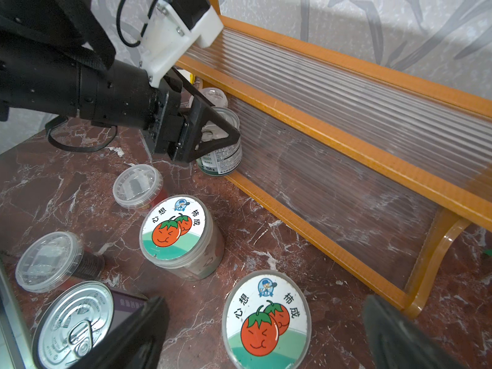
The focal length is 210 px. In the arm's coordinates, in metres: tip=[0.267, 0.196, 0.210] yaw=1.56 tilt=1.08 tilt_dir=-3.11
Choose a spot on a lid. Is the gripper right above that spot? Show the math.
Lid: pixel (266, 314)
Where the gripper would land: (274, 323)
Offset right in the image ≈ -0.008 m
Offset up in the image ≈ 0.007 m
Image right, in the arm's axes = (cos(yaw), sin(yaw)) = (cos(1.56), sin(1.56)) = (0.011, 1.000)
Image up, in the arm's axes = (-sin(yaw), cos(yaw)) = (-1.000, 0.011)
Move = offset right * image right + offset up * image up = -0.008 * (0.011, 1.000) + 0.007 * (-1.000, 0.011) = (-0.007, -0.008) m
Goal = tip + move = (0.267, 0.196) + (-0.007, -0.008) = (0.260, 0.188) m
Distance to move = sqrt((-0.007)^2 + (-0.008)^2) = 0.011 m
Lined up (within 0.02 m)? 0.011 < 0.02, so yes
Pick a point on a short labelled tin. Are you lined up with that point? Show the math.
Short labelled tin: pixel (221, 162)
Where the gripper would land: (274, 323)
Offset right in the image ≈ -0.076 m
Offset up in the image ≈ 0.188 m
Image right, in the arm's axes = (cos(yaw), sin(yaw)) = (cos(1.56), sin(1.56)) = (0.011, 1.000)
Image up, in the arm's axes = (-sin(yaw), cos(yaw)) = (-1.000, 0.011)
Move = offset right * image right + offset up * image up = -0.076 * (0.011, 1.000) + 0.188 * (-1.000, 0.011) = (-0.189, -0.074) m
Goal = tip + move = (0.267, 0.196) + (-0.189, -0.074) = (0.078, 0.122) m
Distance to move = sqrt((-0.189)^2 + (-0.074)^2) = 0.203 m
Lined up (within 0.02 m)? 0.203 >= 0.02, so no
